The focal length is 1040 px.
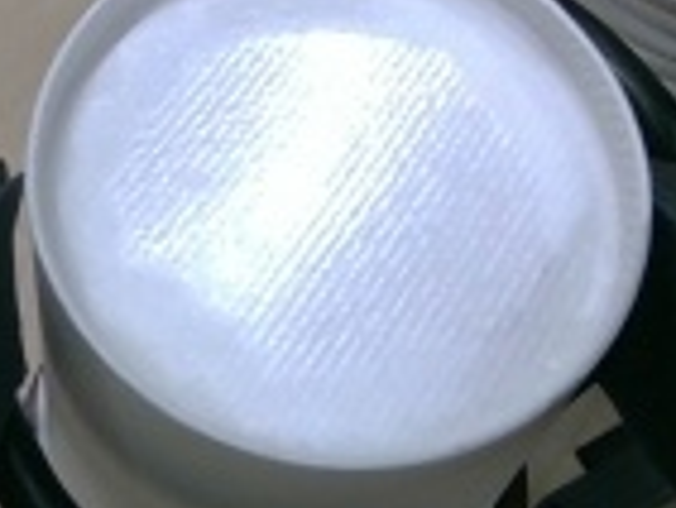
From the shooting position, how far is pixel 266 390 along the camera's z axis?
0.077 meters

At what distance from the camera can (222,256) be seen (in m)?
0.081

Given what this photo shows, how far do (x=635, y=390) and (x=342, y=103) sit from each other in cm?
3.6

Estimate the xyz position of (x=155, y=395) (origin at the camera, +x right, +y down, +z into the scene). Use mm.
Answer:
(-13, 10, 76)

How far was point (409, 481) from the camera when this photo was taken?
7.9 centimetres

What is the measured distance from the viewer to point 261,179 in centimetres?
8.4

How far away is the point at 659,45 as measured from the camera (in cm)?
16.8

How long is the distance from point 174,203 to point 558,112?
33mm

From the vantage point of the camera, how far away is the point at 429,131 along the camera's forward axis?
0.289 feet

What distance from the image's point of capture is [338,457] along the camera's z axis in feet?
0.248

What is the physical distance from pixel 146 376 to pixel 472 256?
2.7 centimetres

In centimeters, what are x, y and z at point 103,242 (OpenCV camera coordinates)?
(-1.8, -0.1, 8.0)

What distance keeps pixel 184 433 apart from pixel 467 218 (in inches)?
1.11

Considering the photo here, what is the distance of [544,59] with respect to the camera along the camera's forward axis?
0.091 m

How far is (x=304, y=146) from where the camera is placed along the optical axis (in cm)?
8.6

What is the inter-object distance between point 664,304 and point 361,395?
0.093 feet

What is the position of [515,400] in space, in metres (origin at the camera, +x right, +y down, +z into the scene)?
(0.013, 0.011, 0.079)
